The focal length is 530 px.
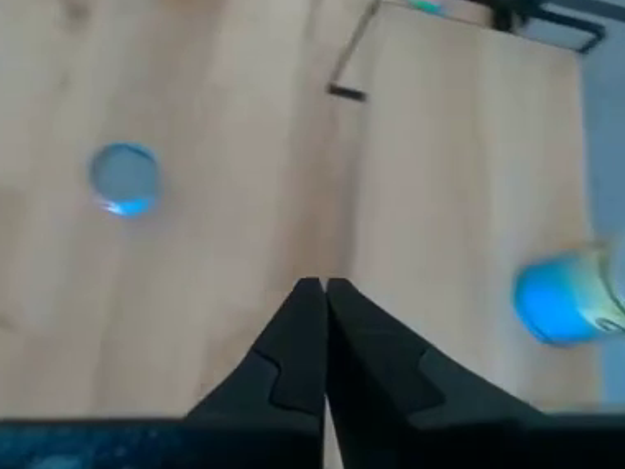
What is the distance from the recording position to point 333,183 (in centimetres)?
57.6

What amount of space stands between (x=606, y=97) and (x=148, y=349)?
6.339 feet

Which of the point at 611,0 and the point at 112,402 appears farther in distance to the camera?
the point at 611,0

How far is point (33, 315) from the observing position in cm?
46.1

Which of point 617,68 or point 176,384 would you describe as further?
point 617,68

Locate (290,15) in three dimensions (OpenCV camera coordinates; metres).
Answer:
(-0.028, -0.263, 0.627)

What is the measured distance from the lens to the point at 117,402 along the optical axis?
0.46 m

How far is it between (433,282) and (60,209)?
1.149 feet

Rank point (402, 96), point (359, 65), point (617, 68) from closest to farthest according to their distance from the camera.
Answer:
1. point (402, 96)
2. point (359, 65)
3. point (617, 68)

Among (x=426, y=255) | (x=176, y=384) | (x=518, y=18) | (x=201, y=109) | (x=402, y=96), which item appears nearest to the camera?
(x=426, y=255)

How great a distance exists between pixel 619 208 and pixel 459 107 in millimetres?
1566

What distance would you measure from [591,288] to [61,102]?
0.50 m

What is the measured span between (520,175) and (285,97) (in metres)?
0.27

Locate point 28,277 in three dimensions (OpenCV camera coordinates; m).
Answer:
(-0.263, 0.040, 0.469)

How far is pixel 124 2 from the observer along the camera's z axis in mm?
576

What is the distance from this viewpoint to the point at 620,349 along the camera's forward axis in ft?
5.31

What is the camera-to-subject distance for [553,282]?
1.248 ft

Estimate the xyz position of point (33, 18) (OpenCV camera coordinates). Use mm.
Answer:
(-305, -235, 543)

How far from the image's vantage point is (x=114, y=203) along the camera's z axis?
19.13 inches

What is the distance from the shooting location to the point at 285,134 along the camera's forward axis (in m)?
0.58

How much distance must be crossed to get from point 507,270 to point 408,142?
0.412 feet

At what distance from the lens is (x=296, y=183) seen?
566mm

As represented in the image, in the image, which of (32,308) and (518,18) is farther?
(518,18)
